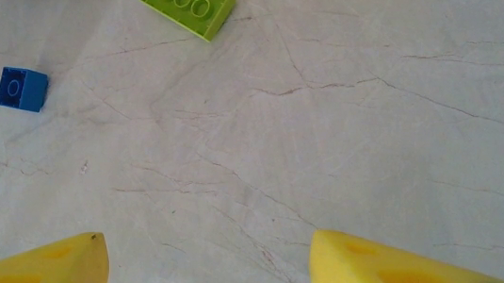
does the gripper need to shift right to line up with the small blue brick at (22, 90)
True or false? false
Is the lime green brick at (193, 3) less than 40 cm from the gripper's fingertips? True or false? true
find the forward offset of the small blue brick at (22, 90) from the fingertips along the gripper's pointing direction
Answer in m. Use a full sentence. Only counting the approach direction, the small blue brick at (22, 90) is forward of the fingertip plane by 0.197 m.
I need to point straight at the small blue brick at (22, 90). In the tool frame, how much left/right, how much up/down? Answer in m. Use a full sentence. Aligning the claw with the small blue brick at (22, 90) in the gripper's own frame takes 0.143 m left and 0.040 m down.
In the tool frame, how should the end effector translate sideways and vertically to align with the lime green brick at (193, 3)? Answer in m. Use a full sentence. To line the gripper up with the lime green brick at (193, 3) in its own frame, it should move 0.007 m left and 0.030 m up.
